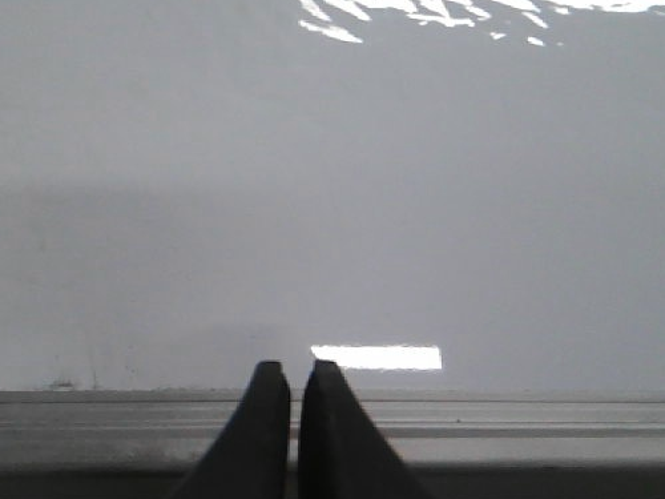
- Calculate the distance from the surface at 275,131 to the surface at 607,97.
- 93 millimeters.
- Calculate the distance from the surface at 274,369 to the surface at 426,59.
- 111 millimeters.
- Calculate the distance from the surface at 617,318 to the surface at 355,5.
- 112 millimeters.
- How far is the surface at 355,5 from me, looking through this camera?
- 184 millimeters.
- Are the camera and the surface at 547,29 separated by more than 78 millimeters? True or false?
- True.
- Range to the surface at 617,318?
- 183 millimeters.
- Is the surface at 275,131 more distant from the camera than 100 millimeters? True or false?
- True.
